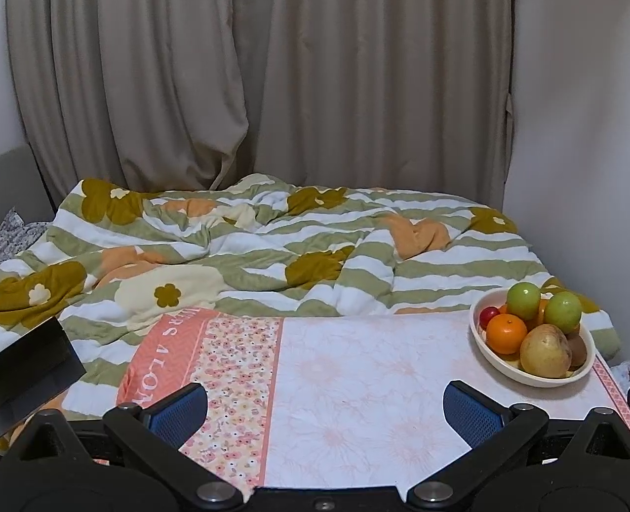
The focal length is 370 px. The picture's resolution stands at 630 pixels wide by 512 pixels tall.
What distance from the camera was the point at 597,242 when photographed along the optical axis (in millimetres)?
880

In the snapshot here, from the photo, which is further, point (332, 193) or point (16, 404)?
point (332, 193)

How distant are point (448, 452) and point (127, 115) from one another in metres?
1.533

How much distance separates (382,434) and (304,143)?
137.0 centimetres

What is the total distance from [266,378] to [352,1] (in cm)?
141.4

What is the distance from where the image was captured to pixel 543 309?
45.1cm

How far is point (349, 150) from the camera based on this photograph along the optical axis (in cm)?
154.7

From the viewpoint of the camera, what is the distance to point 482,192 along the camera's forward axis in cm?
156.4

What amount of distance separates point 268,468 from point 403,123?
1437 millimetres

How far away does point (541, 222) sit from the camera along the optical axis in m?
1.183

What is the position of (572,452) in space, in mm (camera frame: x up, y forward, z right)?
(-44, 62, 61)

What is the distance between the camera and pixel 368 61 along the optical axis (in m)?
1.317

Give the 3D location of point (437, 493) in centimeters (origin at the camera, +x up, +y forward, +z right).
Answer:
(-4.4, 5.6, 2.3)

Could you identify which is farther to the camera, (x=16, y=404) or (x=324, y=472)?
(x=16, y=404)

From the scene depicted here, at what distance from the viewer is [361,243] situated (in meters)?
1.005

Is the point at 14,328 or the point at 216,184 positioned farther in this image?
the point at 216,184

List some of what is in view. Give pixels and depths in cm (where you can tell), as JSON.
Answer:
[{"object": "pink floral cloth", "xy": [351, 378], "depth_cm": 42.5}, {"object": "black stand", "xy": [25, 378], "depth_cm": 63.0}, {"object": "striped flowered duvet", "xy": [238, 249], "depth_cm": 104.2}, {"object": "yellow-brown apple", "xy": [545, 351], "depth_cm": 36.3}, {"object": "cream bowl", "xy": [494, 353]}]

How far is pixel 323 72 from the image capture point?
1.356 metres
